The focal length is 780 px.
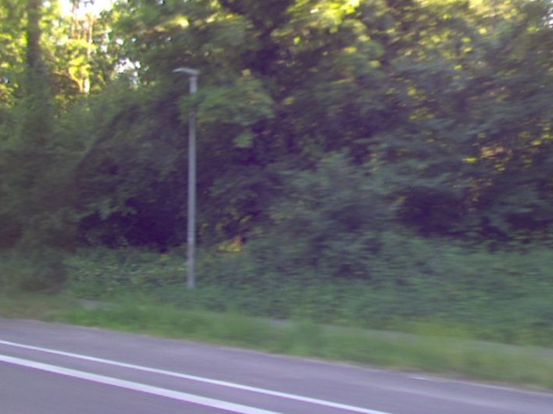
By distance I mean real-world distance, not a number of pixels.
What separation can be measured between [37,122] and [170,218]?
4839 millimetres

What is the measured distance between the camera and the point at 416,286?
1447cm

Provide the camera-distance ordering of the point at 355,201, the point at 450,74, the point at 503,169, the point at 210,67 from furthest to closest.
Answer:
the point at 210,67
the point at 503,169
the point at 450,74
the point at 355,201

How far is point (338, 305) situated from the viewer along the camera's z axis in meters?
14.6

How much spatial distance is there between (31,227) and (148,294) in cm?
577

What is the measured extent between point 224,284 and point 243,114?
3797 millimetres

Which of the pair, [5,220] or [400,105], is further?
[400,105]

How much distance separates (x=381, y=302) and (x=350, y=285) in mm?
1136

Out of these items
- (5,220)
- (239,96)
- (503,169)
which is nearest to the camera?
(5,220)

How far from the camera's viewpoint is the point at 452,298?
13.5 m

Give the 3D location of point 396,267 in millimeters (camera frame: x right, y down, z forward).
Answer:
(2336, 1147, 15039)

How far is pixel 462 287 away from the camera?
14.0 metres

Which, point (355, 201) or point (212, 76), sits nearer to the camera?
point (355, 201)

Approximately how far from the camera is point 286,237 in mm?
17785

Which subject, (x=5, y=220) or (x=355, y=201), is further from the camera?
(x=355, y=201)

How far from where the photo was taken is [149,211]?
2538cm

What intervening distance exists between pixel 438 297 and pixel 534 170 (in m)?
5.99

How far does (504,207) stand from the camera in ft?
60.0

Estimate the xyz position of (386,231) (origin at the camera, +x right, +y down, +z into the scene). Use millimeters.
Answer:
(2319, 511, 16392)

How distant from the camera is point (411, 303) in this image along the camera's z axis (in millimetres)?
13754

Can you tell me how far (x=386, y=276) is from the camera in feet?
48.8

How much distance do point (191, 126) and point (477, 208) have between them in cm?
812

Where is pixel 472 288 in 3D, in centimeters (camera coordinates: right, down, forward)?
(343, 139, 1346)
